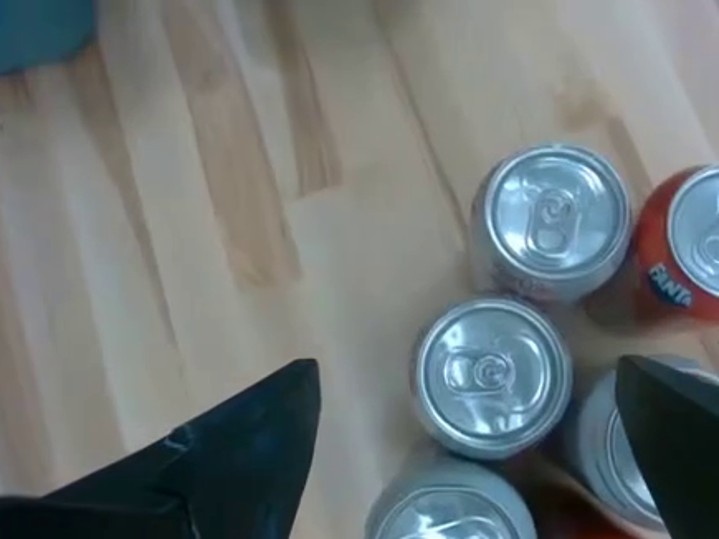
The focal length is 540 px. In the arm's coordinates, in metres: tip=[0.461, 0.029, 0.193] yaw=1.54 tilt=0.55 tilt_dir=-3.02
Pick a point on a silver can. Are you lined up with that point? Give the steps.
Silver can: pixel (491, 361)
Where the gripper would land: (483, 390)
Gap right in the picture: about 0.004 m
Gap up in the picture: about 0.011 m
Picture right, in the arm's axes = (cos(yaw), sin(yaw)) = (cos(1.54), sin(1.54)) = (0.031, 1.000)
Picture up, in the arm's axes = (-sin(yaw), cos(yaw)) = (-1.000, 0.031)
Move = gap right * picture right + gap up * picture up = 0.004 * (0.031, 1.000) + 0.011 * (-1.000, 0.031) = (-0.011, 0.004) m
Target = tip + move = (0.461, 0.029) + (-0.011, 0.004) = (0.450, 0.033) m
Length of the move = sqrt((-0.011)^2 + 0.004^2) = 0.012 m
Lined up (within 0.02 m)? 0.012 < 0.02, so yes
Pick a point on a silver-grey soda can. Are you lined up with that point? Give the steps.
Silver-grey soda can: pixel (551, 209)
Where the gripper would land: (483, 390)
Gap right in the picture: about 0.027 m
Gap up in the picture: about 0.068 m
Picture right, in the arm's axes = (cos(yaw), sin(yaw)) = (cos(1.54), sin(1.54)) = (0.031, 1.000)
Picture up, in the arm's axes = (-sin(yaw), cos(yaw)) = (-1.000, 0.031)
Move = gap right * picture right + gap up * picture up = 0.027 * (0.031, 1.000) + 0.068 * (-1.000, 0.031) = (-0.067, 0.029) m
Target = tip + move = (0.461, 0.029) + (-0.067, 0.029) = (0.394, 0.058) m
Length of the move = sqrt((-0.067)^2 + 0.029^2) = 0.073 m
Lined up (within 0.02 m)? 0.073 >= 0.02, so no
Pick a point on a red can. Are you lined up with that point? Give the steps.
Red can: pixel (711, 270)
Where the gripper would land: (483, 390)
Gap right in the picture: about 0.085 m
Gap up in the picture: about 0.045 m
Picture right, in the arm's axes = (cos(yaw), sin(yaw)) = (cos(1.54), sin(1.54)) = (0.031, 1.000)
Picture up, in the arm's axes = (-sin(yaw), cos(yaw)) = (-1.000, 0.031)
Move = gap right * picture right + gap up * picture up = 0.085 * (0.031, 1.000) + 0.045 * (-1.000, 0.031) = (-0.042, 0.086) m
Target = tip + move = (0.461, 0.029) + (-0.042, 0.086) = (0.419, 0.115) m
Length of the move = sqrt((-0.042)^2 + 0.086^2) = 0.096 m
Lined up (within 0.02 m)? 0.096 >= 0.02, so no
